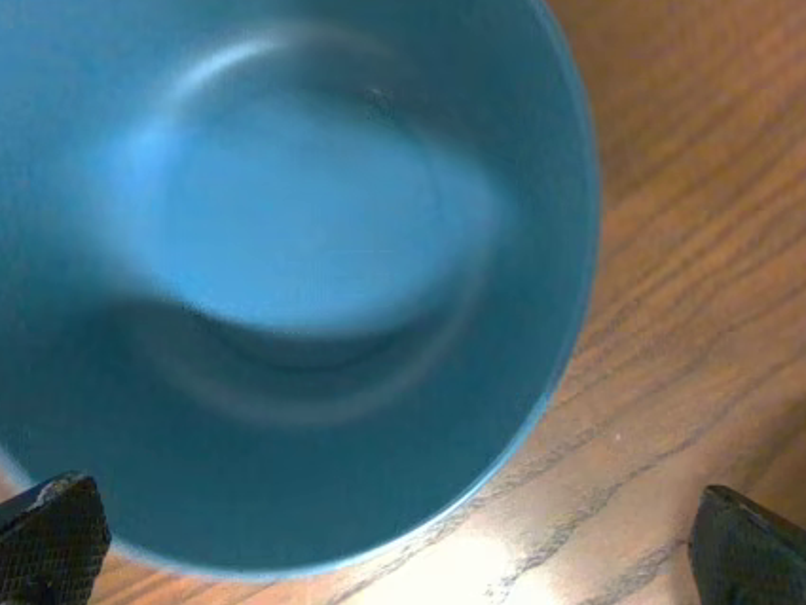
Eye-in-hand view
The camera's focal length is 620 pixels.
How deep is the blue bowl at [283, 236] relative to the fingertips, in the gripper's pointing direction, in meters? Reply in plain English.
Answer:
It's 0.124m.
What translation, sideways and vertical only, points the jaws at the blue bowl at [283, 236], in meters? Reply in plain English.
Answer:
Move the gripper 0.036m to the left and 0.008m up.
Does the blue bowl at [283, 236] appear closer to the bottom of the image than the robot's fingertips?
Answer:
No.
